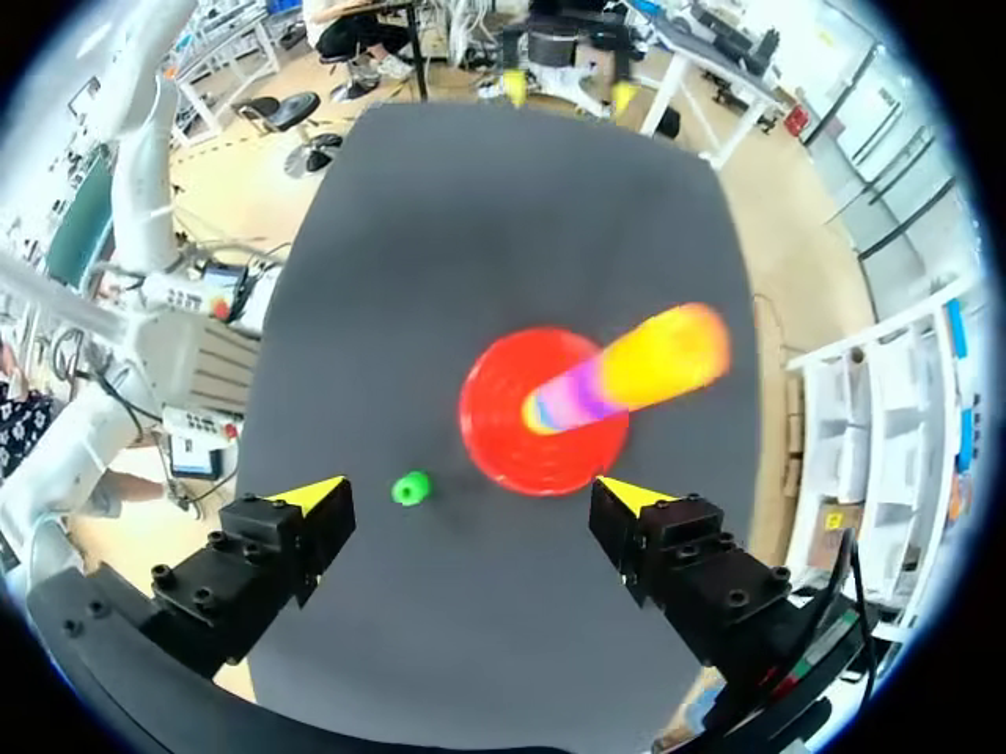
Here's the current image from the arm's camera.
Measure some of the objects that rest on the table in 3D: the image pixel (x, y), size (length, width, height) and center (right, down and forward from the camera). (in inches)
- small green object: [409, 490]; [1.1, 1.0, 2.2]; [-3.2, 4.1, 11.6] in

